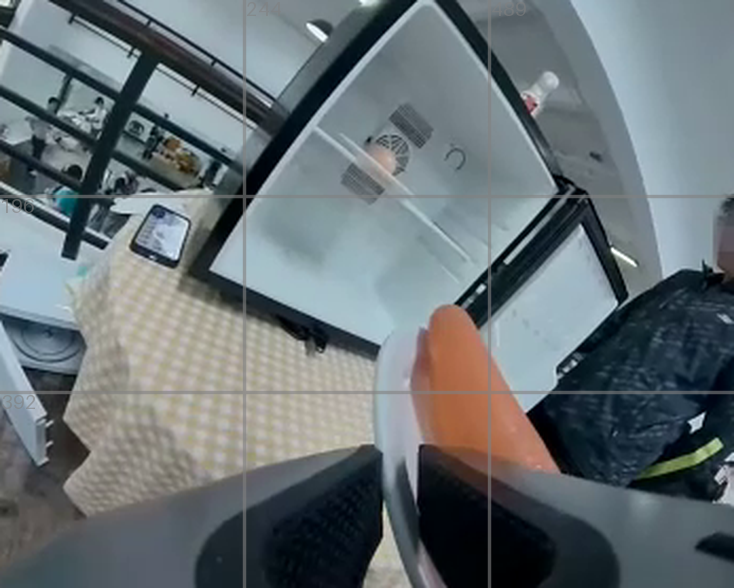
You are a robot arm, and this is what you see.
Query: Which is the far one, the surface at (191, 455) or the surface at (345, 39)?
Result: The surface at (345, 39).
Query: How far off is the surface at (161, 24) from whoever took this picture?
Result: Roughly 3254 mm.
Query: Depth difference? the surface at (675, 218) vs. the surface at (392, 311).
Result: Roughly 1199 mm.
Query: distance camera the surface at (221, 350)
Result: Roughly 387 mm.
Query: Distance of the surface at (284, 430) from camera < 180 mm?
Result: No.
